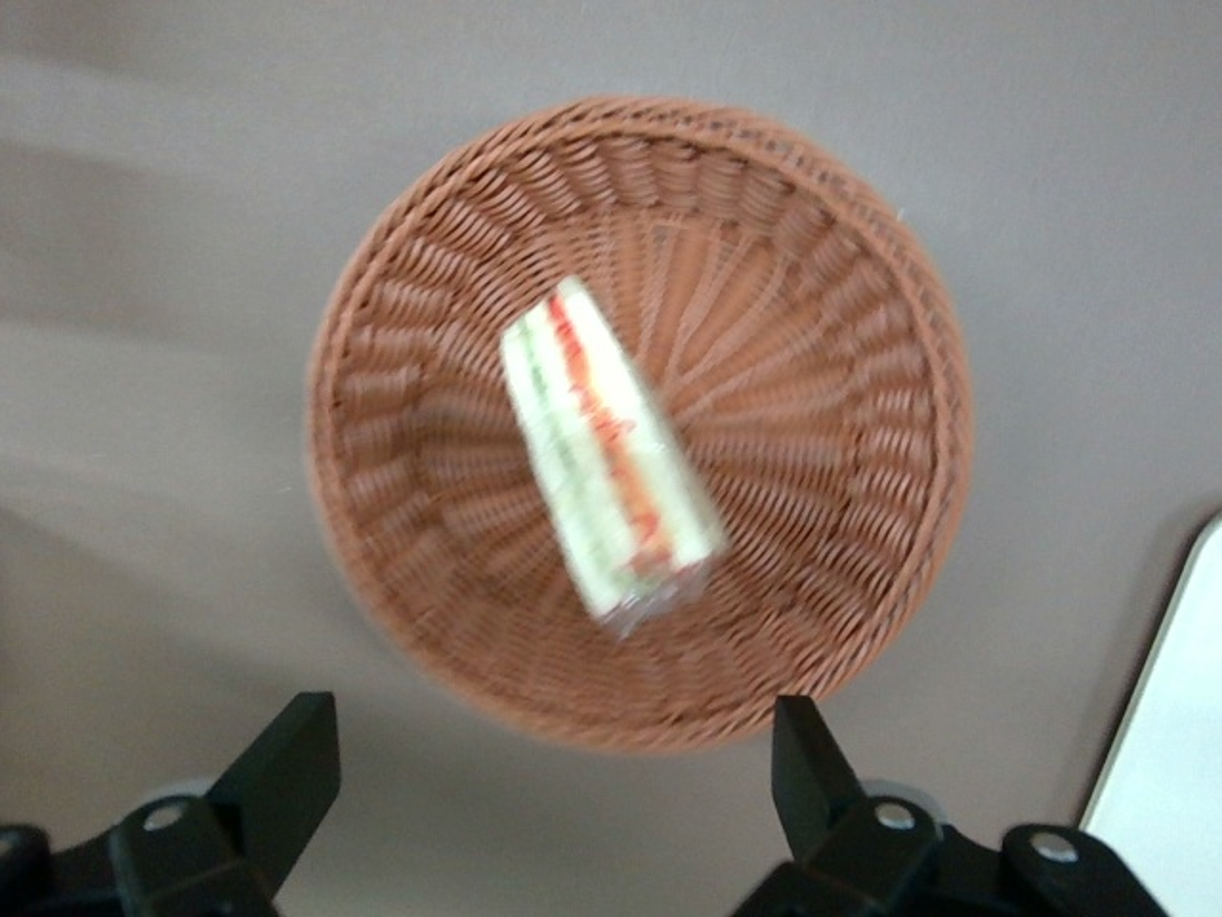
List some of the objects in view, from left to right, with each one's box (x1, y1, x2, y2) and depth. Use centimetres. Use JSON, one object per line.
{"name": "brown wicker basket", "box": [309, 97, 970, 751], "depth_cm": 35.1}
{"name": "wrapped sandwich", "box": [500, 277, 726, 636], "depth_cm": 26.1}
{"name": "white rectangular object", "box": [1083, 518, 1222, 917], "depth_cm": 40.5}

